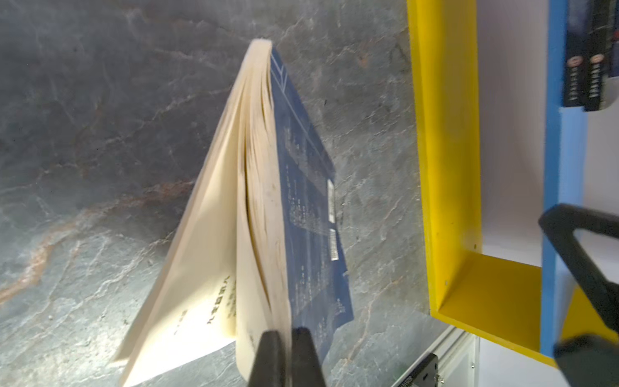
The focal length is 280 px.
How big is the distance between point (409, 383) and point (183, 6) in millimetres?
510

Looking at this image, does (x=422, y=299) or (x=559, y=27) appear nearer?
(x=559, y=27)

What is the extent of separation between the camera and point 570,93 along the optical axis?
286 millimetres

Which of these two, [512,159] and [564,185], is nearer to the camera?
[564,185]

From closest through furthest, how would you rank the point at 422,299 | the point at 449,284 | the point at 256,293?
1. the point at 256,293
2. the point at 422,299
3. the point at 449,284

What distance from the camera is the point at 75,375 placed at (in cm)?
15.0

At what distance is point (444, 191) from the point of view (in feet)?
1.483

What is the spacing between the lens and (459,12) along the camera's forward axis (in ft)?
1.446

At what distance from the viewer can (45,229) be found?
0.445ft

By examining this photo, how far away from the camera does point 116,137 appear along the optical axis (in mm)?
155

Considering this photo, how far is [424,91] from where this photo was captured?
1.265 feet

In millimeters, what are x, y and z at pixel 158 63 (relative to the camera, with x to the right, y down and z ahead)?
(-97, -78, 168)

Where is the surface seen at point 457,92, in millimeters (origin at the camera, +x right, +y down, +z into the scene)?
(225, -146, 457)

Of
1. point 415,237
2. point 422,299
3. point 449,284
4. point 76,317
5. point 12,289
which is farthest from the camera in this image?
point 449,284

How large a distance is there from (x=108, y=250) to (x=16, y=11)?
0.124 meters

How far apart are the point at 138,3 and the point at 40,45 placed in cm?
5.8

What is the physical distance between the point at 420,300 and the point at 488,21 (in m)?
0.446

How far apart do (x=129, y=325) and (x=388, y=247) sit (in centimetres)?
29.7

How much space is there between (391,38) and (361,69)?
71 mm

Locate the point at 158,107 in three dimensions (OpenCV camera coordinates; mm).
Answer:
(-98, -52, 170)

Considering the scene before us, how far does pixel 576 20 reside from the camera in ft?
0.880

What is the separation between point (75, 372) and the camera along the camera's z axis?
150 millimetres

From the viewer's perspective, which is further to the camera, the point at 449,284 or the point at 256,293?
the point at 449,284
